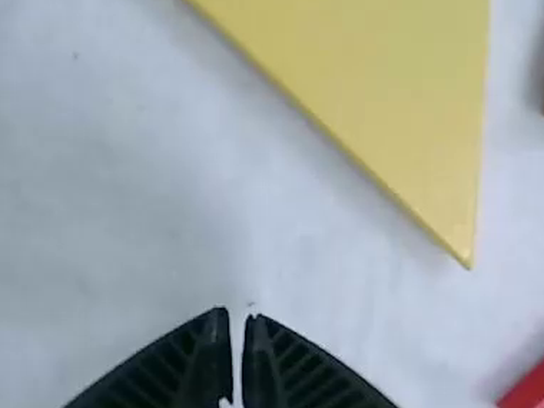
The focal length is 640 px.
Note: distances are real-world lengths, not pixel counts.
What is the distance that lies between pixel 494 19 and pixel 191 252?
7.1 centimetres

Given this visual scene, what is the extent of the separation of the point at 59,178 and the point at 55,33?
26 millimetres

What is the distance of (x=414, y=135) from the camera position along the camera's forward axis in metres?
0.115

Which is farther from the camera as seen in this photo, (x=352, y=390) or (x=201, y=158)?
(x=201, y=158)

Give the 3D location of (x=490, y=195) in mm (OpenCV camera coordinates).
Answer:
(42, -2, 126)

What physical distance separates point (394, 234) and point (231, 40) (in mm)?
48

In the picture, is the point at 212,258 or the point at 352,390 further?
the point at 212,258

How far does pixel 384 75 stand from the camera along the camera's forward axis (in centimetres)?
11.3

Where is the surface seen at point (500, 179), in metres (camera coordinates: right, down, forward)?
(0.044, -0.005, 0.126)

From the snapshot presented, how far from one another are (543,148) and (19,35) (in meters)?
0.099

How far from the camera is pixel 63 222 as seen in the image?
12.2 cm

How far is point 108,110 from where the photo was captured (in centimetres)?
11.9

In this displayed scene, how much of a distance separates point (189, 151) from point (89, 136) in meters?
0.018

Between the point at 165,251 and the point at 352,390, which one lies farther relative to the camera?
the point at 165,251

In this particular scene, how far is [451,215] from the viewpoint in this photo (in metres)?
0.118

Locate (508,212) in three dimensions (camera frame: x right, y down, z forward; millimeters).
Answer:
(46, 2, 127)

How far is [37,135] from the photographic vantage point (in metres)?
0.119

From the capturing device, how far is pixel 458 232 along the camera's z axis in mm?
119

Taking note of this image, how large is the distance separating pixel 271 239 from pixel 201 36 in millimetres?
40

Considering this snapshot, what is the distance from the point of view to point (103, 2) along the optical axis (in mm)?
115

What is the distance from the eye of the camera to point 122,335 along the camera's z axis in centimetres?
12.8
